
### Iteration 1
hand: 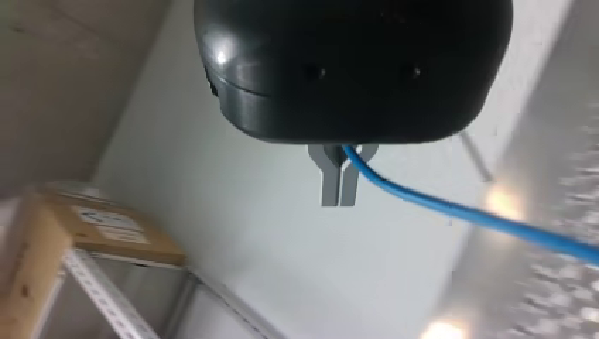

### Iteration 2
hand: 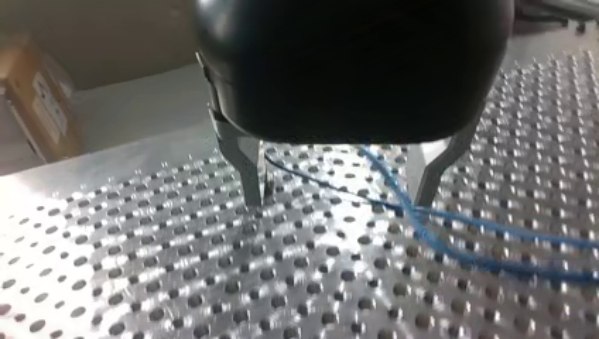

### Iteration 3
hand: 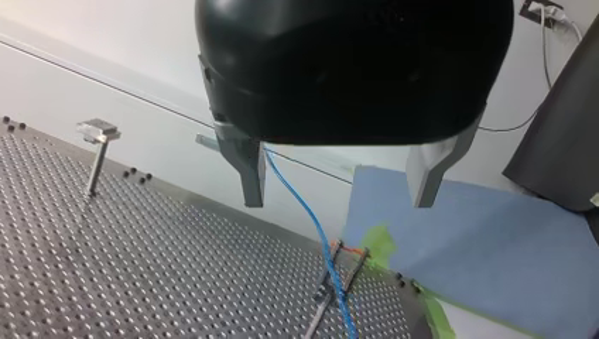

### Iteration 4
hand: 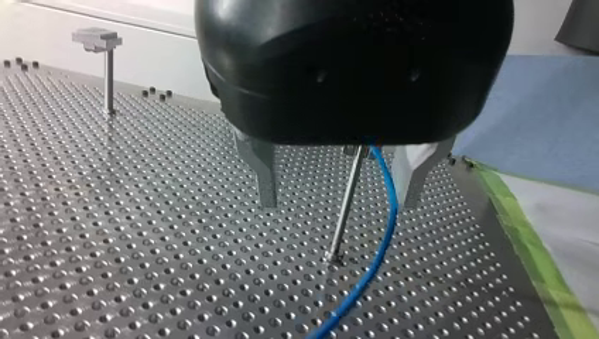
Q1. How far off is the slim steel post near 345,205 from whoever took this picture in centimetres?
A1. 38

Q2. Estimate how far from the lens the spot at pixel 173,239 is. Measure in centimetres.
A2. 38

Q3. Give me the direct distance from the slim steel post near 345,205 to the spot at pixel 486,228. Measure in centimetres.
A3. 24

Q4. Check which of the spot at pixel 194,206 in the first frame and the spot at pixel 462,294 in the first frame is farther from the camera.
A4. spot at pixel 194,206 in the first frame

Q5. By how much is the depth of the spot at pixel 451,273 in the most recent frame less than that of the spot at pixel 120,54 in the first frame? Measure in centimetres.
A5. 173

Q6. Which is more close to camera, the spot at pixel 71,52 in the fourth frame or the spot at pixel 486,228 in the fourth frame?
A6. spot at pixel 486,228 in the fourth frame

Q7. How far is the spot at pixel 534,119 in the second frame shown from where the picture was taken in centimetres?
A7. 33

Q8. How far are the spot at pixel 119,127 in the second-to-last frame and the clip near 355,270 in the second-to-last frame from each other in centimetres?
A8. 104

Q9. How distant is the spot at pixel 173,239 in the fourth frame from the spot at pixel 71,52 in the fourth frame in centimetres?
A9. 107

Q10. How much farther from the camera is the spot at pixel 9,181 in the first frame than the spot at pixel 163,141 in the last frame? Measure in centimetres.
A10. 142

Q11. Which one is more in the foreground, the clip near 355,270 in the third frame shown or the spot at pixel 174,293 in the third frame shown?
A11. clip near 355,270 in the third frame shown

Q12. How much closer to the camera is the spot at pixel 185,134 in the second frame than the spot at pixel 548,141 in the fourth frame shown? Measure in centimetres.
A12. 56

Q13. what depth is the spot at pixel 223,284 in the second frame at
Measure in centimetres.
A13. 23

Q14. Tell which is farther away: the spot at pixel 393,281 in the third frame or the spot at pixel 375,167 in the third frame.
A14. spot at pixel 375,167 in the third frame

